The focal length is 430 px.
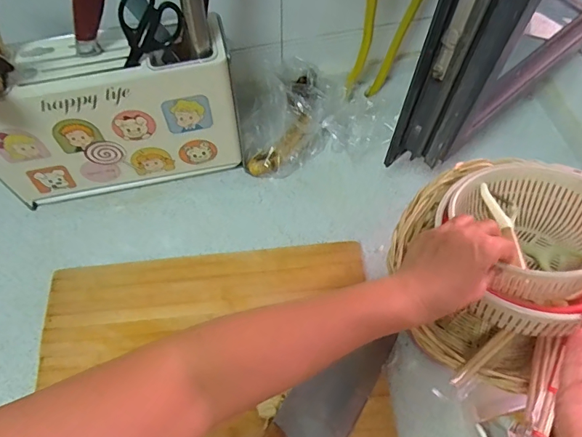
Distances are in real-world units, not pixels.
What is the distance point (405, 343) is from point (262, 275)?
8.67 inches

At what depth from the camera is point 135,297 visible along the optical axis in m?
0.594

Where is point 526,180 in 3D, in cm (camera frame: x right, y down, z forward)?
(27.3, -4.3, 51.2)

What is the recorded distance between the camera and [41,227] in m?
0.674

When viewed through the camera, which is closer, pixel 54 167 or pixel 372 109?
pixel 54 167

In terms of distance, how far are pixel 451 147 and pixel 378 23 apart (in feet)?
0.969

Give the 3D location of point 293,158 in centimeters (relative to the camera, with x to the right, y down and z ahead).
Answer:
(0.4, -9.6, 70.3)

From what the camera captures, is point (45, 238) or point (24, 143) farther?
point (45, 238)

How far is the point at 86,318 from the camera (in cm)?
57.6

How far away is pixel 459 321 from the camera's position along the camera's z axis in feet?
1.729

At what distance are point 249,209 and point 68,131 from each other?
0.926ft

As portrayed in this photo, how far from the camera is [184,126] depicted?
593 mm

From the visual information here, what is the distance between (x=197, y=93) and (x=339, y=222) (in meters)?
0.287

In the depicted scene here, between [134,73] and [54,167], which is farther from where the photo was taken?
[54,167]

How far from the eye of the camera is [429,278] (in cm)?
37.0

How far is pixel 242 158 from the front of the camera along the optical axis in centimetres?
69.7

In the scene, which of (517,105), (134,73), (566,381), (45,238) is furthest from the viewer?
(517,105)

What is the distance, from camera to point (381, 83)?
79.7 cm

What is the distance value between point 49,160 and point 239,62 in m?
0.347

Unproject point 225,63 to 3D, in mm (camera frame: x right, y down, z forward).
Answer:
(-80, -187, 528)

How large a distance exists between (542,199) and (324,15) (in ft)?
1.451

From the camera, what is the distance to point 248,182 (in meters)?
0.715

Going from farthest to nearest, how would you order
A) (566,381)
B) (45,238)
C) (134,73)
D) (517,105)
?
(517,105) → (45,238) → (134,73) → (566,381)
